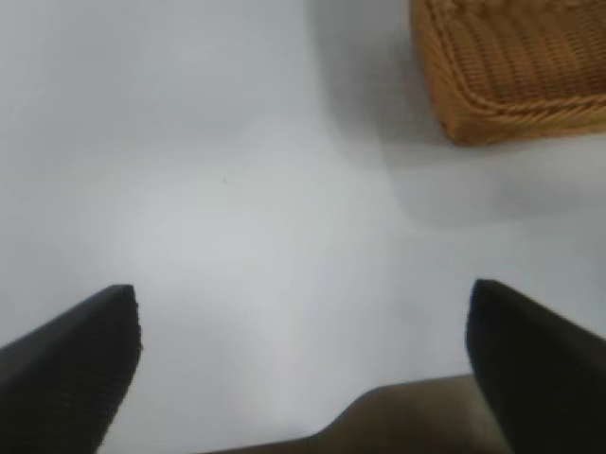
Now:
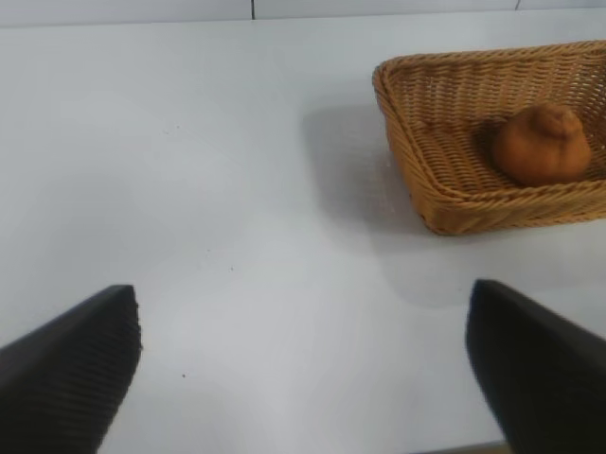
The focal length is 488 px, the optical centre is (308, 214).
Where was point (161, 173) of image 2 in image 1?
[143, 65]
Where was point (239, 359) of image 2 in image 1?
[237, 283]
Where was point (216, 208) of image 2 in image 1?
[208, 110]
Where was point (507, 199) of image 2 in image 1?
[548, 111]
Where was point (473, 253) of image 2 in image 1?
[497, 167]
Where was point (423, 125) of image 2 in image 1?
[453, 6]
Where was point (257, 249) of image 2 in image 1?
[255, 159]
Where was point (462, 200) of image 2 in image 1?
[495, 114]
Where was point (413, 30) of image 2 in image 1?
out of view
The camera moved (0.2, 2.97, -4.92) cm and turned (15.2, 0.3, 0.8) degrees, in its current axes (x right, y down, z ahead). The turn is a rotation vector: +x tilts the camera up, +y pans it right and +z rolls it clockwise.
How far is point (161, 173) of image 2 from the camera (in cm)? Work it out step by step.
Match in image 1: (143, 65)
Lens distortion: small
Without the rotation = (143, 65) rotated by (-15.2, -0.3, -0.8) degrees = (146, 201)
Parallax in y = 201 − 173 = 28 px
Pixels from centre = 201 − 214 = -13 px
Depth = (focal length × move down − pixels from centre × move ahead) / parallax = (488 × 2.97 − (-13) × (-4.92)) / 28 = (1449.36 − 63.96) / 28 = 1385.4 / 28 = 49.5 cm
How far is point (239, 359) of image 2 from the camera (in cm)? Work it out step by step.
Match in image 1: (237, 283)
Lens distortion: small
Without the rotation = (237, 283) rotated by (-15.2, -0.3, -0.8) degrees = (231, 425)
Parallax in y = 425 − 359 = 66 px
Pixels from centre = 425 − 214 = 211 px
Depth = (focal length × move down − pixels from centre × move ahead) / parallax = (488 × 2.97 − 211 × (-4.92)) / 66 = (1449.36 − (-1038.12)) / 66 = 2487.48 / 66 = 37.7 cm
